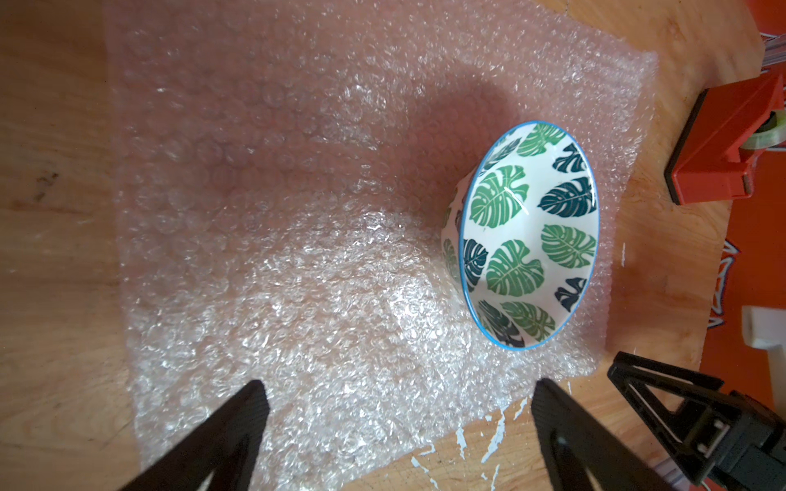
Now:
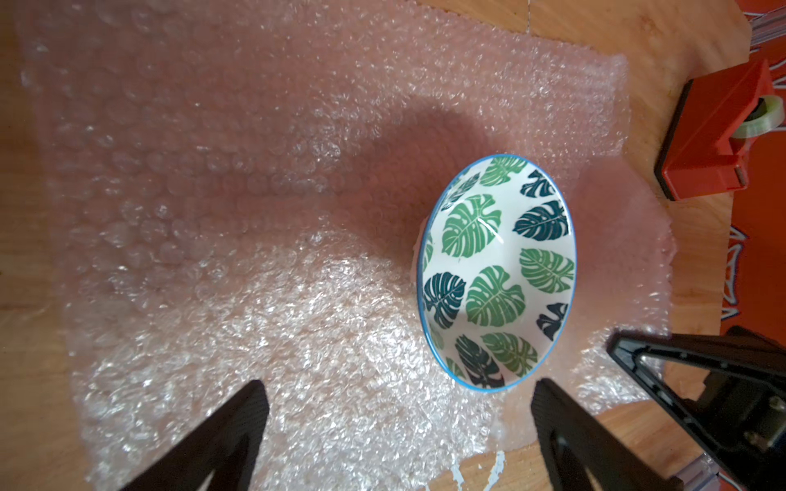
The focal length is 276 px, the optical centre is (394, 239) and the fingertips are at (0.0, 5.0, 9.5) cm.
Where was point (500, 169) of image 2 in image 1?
[539, 137]
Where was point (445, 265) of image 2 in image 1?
[471, 232]
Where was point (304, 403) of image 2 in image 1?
[331, 346]
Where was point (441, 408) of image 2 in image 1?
[454, 371]
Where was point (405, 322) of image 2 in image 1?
[430, 282]
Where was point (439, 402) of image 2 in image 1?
[453, 365]
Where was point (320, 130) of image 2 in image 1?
[370, 79]
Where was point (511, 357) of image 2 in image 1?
[530, 323]
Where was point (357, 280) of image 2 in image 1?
[389, 234]
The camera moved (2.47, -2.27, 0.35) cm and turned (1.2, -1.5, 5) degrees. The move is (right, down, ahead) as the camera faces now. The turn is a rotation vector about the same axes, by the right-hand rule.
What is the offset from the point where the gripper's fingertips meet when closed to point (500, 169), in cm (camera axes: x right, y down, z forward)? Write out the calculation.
In image 1: (539, 137)
Lens distortion: small
With the camera's turn undone = (539, 137) rotated by (-1.2, 1.5, -5) degrees = (538, 130)
Shift in y = 130 - 169 = -39 px
Pixels from centre = 130 - 239 = -109 px
Depth = (focal length * move down - pixels from centre * move ahead) / shift = (276 * (-2.27) - (-109) * 0.35) / (-39) = (-626.52 - (-38.15)) / (-39) = -588.37 / (-39) = 15.1 cm
Right of the camera: about 5.8 cm
Down from the camera: about -3.6 cm
From the fingertips = (right, down, depth) - fingertips = (5.8, -3.6, 15.1) - (0.0, 5.0, 9.5) = (5.8, -8.6, 5.6) cm
Between the fingers? no
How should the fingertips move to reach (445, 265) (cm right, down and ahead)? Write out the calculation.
In image 1: (471, 232)
Lens distortion: small
With the camera's turn undone = (471, 232) rotated by (-1.2, 1.5, -5) degrees = (478, 231)
Shift in y = 231 - 265 = -34 px
Pixels from centre = 231 - 239 = -8 px
Depth = (focal length * move down - pixels from centre * move ahead) / shift = (276 * (-2.27) - (-8) * 0.35) / (-34) = (-626.52 - (-2.8)) / (-34) = -623.72 / (-34) = 18.3 cm
Right of the camera = (x - centre x) * depth / focal length = (445 - 394) * 18.3 / 276 = 3.4 cm
Down from the camera = (y - centre y) * depth / focal length = (265 - 239) * 18.3 / 276 = 1.7 cm
From the fingertips = (right, down, depth) - fingertips = (3.4, 1.7, 18.3) - (0.0, 5.0, 9.5) = (3.4, -3.3, 8.8) cm
Between the fingers? no
